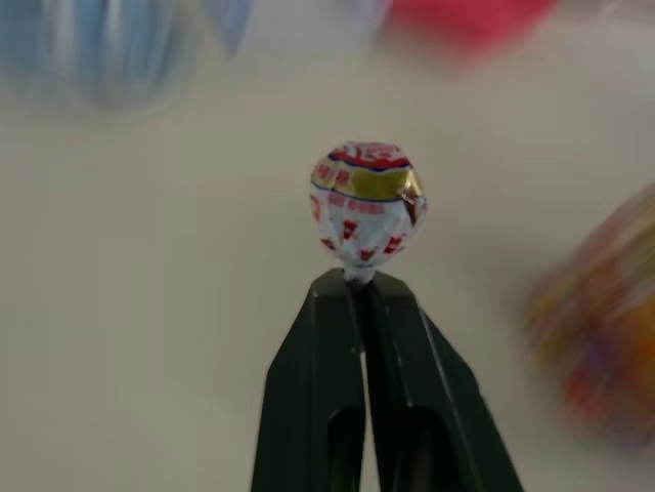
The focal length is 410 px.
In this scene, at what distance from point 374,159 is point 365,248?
0.80 inches

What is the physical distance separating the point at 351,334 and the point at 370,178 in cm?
3.4

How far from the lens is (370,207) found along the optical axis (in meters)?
0.08

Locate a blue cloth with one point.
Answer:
[112, 45]

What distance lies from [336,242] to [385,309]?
1.9cm

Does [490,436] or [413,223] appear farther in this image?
[413,223]

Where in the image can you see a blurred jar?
(605,328)

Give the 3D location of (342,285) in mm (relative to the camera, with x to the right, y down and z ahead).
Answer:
(3, 8, 84)

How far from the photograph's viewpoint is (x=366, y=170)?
86 millimetres

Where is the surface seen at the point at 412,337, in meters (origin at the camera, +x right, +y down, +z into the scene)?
(0.015, 0.015, 0.069)

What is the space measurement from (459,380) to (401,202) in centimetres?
3.6

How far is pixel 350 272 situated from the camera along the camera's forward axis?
0.09m

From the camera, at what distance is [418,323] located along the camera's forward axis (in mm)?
72

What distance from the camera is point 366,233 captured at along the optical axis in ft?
0.27

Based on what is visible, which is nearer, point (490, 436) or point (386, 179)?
point (490, 436)

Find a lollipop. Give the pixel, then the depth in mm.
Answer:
[365, 210], 83 mm

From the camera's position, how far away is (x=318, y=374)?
0.06 metres

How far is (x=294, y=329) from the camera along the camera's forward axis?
7.4cm

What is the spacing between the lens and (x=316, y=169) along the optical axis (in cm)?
9.3
